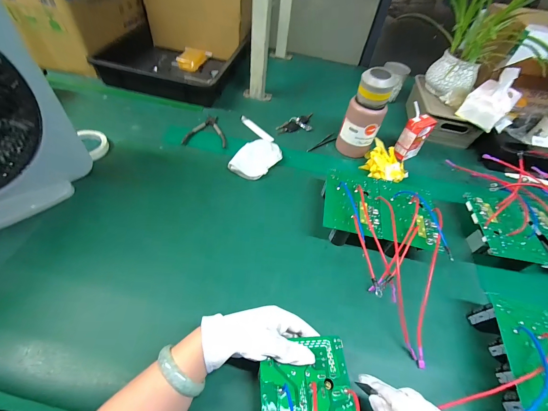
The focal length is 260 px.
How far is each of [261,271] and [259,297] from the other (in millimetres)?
46

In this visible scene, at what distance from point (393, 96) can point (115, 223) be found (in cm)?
89.6

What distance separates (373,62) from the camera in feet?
3.398

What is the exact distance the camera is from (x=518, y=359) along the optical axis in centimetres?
35.2

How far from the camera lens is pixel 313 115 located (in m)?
0.783

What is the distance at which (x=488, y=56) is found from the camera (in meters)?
0.685

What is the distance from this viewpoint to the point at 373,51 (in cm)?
102.1

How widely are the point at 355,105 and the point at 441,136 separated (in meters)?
0.313

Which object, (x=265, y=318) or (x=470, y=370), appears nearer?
(x=265, y=318)

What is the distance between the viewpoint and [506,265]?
514 millimetres

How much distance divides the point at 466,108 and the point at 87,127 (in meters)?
0.939

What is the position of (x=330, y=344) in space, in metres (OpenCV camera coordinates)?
(0.075, 0.184, 0.344)

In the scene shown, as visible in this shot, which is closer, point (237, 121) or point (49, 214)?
point (49, 214)

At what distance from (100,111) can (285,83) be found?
57.3cm

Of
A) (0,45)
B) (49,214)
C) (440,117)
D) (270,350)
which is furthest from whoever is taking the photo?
(440,117)

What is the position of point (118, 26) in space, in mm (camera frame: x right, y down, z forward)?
(-485, -559, 811)

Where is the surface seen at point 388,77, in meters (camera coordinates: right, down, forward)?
(0.245, -0.274, 0.555)

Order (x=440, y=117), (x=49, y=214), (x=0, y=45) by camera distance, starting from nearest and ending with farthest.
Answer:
(x=0, y=45), (x=49, y=214), (x=440, y=117)

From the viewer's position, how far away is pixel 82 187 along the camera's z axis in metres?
0.525

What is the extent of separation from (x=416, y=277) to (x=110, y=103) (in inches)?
33.49

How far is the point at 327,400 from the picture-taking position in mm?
304

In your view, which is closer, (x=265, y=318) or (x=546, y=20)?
(x=265, y=318)

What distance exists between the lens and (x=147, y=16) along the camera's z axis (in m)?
0.890
